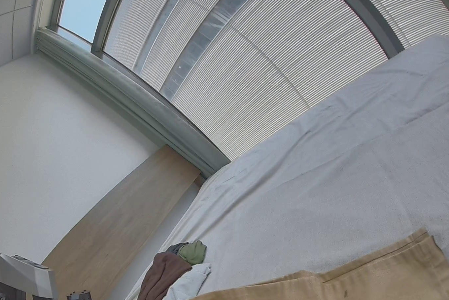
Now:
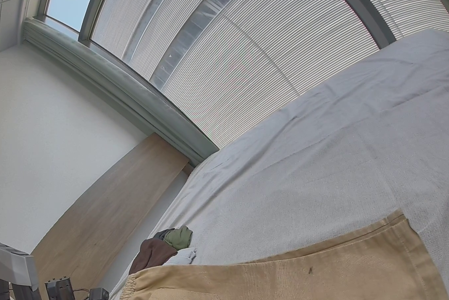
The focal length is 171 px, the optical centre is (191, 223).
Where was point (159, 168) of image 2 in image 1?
[171, 180]
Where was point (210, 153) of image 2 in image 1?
[221, 165]
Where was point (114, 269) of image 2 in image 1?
[125, 280]
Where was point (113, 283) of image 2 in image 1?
[125, 293]
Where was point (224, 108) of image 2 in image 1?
[235, 120]
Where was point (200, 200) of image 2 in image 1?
[213, 214]
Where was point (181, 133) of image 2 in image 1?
[193, 145]
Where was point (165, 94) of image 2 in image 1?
[176, 105]
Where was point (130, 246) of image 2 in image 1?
[142, 257]
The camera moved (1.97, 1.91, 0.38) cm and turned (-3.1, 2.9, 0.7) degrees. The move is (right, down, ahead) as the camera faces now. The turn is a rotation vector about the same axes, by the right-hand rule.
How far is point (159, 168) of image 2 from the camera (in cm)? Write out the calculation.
Match in image 1: (171, 180)
Lens distortion: small
With the camera's turn undone = (171, 180) rotated by (3.1, -2.9, -0.7) degrees = (161, 170)
Disparity in x = 161 - 159 = 2 px, too small to triangulate
Depth by eye ≈ 125.4 cm
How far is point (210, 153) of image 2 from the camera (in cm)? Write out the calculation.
Match in image 1: (221, 165)
Lens distortion: small
With the camera's turn undone = (221, 165) rotated by (3.1, -2.9, -0.7) degrees = (212, 155)
Disparity in x = 212 - 210 = 2 px, too small to triangulate
Depth by eye ≈ 129.1 cm
